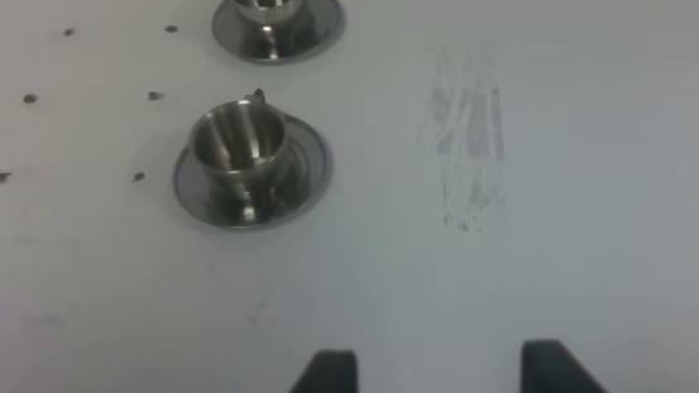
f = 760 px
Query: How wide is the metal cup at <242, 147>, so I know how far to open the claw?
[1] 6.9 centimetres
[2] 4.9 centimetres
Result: [2]
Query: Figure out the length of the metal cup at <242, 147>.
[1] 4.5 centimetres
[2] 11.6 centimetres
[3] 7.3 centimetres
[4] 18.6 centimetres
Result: [3]
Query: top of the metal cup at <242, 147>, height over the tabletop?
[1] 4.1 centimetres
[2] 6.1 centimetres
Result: [1]
